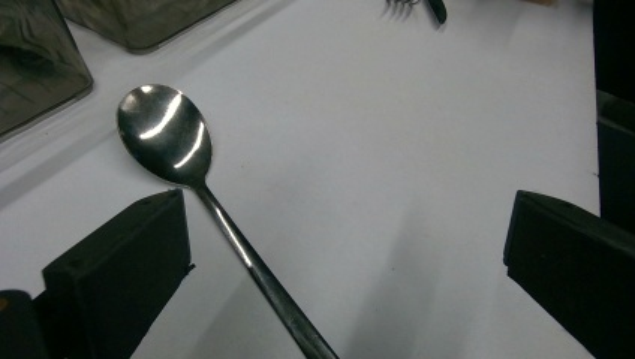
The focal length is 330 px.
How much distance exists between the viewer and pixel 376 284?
0.424 ft

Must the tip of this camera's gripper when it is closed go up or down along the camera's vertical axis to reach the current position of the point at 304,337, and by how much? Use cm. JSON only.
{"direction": "down", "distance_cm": 4.8}

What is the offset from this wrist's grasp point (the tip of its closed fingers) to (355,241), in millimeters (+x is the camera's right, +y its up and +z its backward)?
(7, -19, -26)

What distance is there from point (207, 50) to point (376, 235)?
0.156m

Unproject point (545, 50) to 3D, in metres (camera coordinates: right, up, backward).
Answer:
(0.188, 0.107, -0.265)

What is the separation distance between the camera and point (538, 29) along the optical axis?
0.942ft

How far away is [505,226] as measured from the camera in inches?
6.08

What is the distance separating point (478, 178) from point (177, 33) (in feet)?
0.659

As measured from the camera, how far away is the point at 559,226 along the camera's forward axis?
6.7 centimetres

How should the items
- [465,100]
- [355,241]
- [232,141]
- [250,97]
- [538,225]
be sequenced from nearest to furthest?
[538,225], [355,241], [232,141], [250,97], [465,100]

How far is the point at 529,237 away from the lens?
7.4 cm

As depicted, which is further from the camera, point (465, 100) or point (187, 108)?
point (465, 100)

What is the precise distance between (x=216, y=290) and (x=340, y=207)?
0.206 ft

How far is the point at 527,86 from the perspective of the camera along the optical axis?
0.757 feet

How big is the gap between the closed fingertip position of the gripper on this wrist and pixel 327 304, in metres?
0.041

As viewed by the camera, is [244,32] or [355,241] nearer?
[355,241]

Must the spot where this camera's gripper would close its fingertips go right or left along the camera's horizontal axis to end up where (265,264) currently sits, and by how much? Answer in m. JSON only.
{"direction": "left", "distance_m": 0.030}

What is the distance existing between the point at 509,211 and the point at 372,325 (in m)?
0.094

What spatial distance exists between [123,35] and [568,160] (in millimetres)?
267

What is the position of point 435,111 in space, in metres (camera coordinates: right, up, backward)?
(0.072, 0.042, -0.199)

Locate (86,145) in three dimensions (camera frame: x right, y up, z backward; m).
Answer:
(-0.108, 0.016, -0.150)

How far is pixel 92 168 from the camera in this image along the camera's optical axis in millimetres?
143

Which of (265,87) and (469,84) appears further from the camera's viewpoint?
(469,84)

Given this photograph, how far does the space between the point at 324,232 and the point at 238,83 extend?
0.348ft

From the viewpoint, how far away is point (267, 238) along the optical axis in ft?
0.442

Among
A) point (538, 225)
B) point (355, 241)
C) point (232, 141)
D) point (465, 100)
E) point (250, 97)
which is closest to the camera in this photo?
point (538, 225)

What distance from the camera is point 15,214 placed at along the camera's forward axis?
0.414ft
